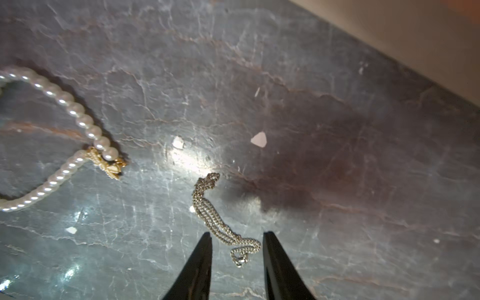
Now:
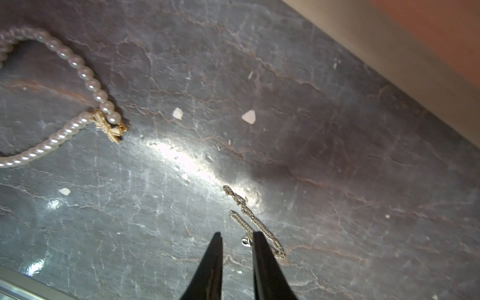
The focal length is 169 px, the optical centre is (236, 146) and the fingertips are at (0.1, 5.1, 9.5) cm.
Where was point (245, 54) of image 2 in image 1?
[249, 69]
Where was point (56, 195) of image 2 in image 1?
[64, 234]
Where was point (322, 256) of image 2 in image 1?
[356, 287]
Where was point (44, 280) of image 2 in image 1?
out of view
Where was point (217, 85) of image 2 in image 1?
[219, 107]
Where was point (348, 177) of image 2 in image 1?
[384, 199]
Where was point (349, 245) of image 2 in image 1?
[389, 274]
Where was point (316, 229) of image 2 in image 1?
[347, 258]
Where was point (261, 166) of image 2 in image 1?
[277, 193]
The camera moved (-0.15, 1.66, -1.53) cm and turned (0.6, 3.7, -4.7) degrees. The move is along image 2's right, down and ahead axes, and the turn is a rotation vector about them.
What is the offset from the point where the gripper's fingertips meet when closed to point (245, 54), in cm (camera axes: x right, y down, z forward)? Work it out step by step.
In image 1: (249, 69)
Lens distortion: small, but non-square pixels can throw off triangulation
Depth ≈ 10.2 cm
Right of the camera ≈ 0.5 cm
Down from the camera ≈ -5.2 cm
Offset = (right, down, depth) - fingertips = (0.5, -5.2, 10.2) - (0.1, 5.1, 9.5) = (0.4, -10.3, 0.7) cm
Between the fingers? no
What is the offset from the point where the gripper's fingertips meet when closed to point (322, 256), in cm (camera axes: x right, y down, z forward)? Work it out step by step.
In image 1: (356, 287)
Lens distortion: small
Corrected for the turn = (356, 287) rotated by (-0.6, -3.7, 4.7) degrees = (330, 293)
Shift in y = 293 - 256 = 37 px
Pixels from centre = 293 - 146 = 147 px
Depth = (focal length · move down - pixels from centre · move ahead) / shift = (169 · 1.66 - 147 · (-1.53)) / 37 = (280.54 - (-224.91)) / 37 = 505.45 / 37 = 13.7 cm
Right of the camera ≈ 6.9 cm
Down from the camera ≈ 8.4 cm
Offset = (right, down, depth) - fingertips = (6.9, 8.4, 13.7) - (0.1, 5.1, 9.5) = (6.8, 3.3, 4.2) cm
Between the fingers? no
